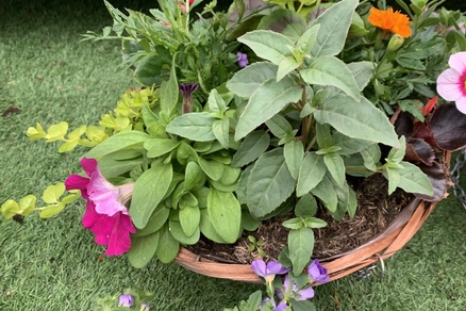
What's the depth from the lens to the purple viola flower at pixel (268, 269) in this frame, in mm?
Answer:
~686 millimetres
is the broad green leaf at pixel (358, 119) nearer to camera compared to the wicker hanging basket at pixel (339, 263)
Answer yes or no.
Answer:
yes
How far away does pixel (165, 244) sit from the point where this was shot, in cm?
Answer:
~70.5 centimetres
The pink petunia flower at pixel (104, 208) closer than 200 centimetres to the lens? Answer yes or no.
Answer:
yes
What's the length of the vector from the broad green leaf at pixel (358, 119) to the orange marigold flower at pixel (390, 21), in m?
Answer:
~0.127 metres
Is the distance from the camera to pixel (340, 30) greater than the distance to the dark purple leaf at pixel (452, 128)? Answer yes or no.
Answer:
no
